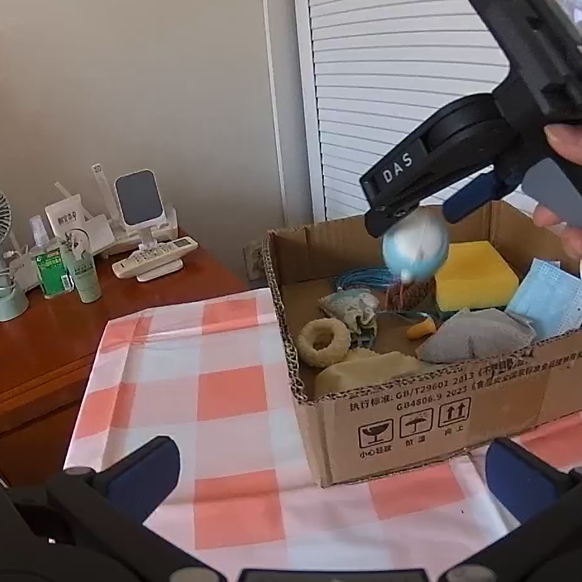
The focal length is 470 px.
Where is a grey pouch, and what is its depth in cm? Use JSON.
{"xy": [476, 335], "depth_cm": 30.9}
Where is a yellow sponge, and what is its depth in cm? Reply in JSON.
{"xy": [474, 278], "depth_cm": 37.5}
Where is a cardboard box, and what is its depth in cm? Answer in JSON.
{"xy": [464, 404], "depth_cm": 25.9}
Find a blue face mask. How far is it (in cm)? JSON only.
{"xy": [553, 299], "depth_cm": 31.8}
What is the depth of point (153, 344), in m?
0.415
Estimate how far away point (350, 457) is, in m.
0.262
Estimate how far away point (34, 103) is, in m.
0.644
